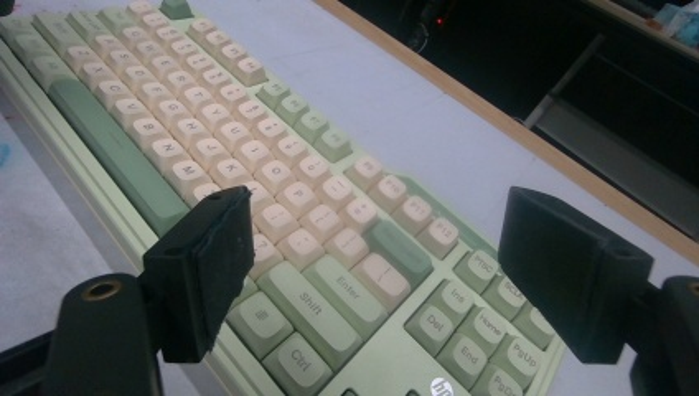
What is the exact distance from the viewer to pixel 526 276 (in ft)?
0.295

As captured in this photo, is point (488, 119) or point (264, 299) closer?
point (264, 299)

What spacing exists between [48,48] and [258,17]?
0.220 m

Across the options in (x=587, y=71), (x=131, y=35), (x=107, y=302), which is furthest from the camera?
(x=587, y=71)

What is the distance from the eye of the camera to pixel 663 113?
122.2cm

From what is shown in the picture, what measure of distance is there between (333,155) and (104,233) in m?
0.126

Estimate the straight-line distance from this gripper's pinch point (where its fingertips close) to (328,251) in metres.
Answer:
0.070

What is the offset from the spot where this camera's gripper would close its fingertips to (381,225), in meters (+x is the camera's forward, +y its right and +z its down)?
(0.076, 0.008, 0.008)

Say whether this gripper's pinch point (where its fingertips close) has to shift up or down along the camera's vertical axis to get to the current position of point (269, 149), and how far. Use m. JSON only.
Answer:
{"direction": "up", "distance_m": 0.035}

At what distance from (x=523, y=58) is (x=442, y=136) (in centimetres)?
138.5

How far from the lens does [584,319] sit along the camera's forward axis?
0.235 feet

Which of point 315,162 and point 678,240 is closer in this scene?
point 315,162

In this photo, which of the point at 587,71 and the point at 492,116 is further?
the point at 587,71

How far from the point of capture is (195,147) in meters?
0.192

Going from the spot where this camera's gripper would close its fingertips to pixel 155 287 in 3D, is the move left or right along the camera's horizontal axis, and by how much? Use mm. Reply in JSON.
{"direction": "left", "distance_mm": 45}

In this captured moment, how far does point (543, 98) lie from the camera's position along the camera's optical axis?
1.459 m

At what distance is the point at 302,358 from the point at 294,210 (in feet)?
0.243

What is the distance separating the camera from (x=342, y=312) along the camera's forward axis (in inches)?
6.18

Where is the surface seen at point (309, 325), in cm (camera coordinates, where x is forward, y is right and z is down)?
(14.7, -1.6, 5.2)

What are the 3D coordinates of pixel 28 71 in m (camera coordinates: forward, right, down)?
(0.203, -0.182, -0.072)

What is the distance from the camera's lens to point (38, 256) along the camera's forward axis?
159 millimetres

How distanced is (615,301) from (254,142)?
0.590ft

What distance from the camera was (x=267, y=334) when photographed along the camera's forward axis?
0.139 metres

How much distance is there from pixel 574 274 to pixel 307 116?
0.596 ft

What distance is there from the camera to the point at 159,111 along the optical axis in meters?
0.203

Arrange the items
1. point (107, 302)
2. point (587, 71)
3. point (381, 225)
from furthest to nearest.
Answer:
point (587, 71) > point (381, 225) > point (107, 302)

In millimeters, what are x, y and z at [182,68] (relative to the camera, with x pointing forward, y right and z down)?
(236, -110, -85)
